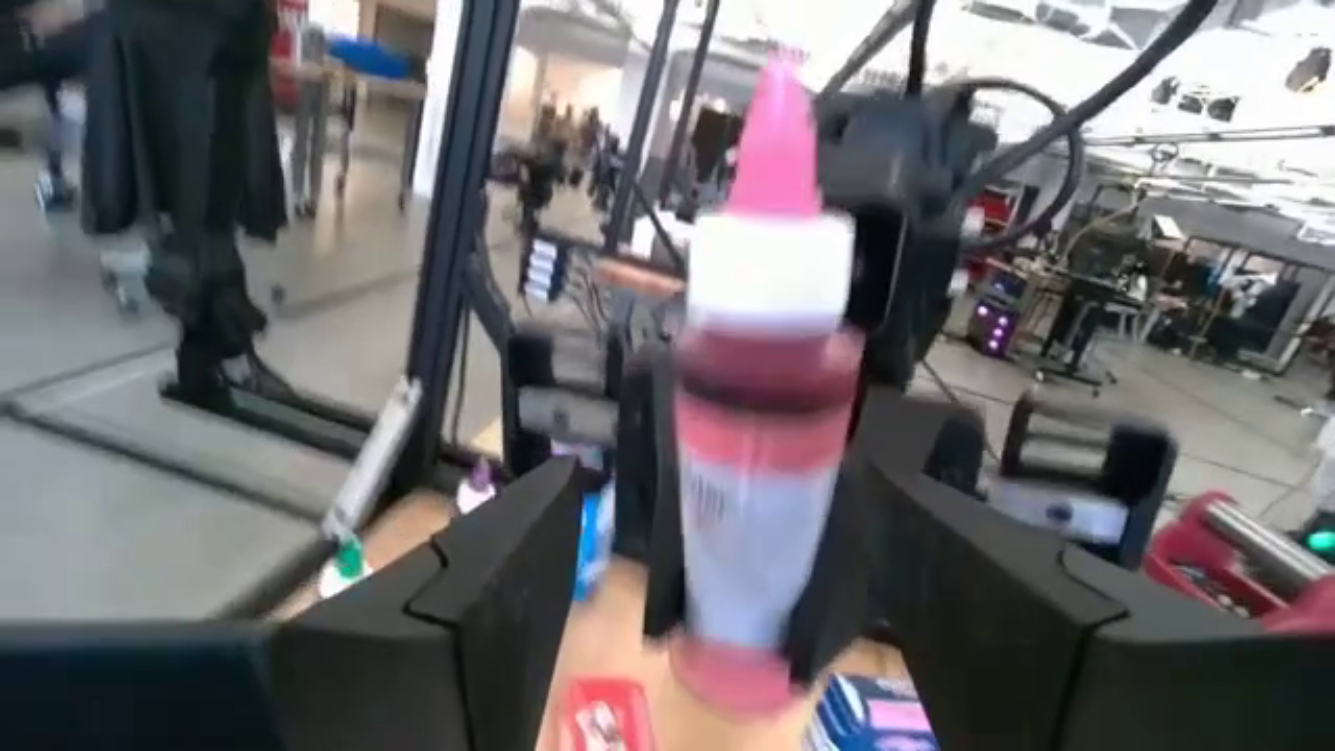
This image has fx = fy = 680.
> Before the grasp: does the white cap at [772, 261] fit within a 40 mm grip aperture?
Yes
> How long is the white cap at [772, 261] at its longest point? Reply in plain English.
The real-world length of the white cap at [772, 261] comes to approximately 28 mm.
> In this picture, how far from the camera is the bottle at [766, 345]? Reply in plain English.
From where the picture was taken, the bottle at [766, 345] is about 115 mm away.
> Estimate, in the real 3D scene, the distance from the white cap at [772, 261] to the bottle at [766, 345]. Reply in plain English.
As the crow flies, the white cap at [772, 261] to the bottle at [766, 345] is 14 mm.
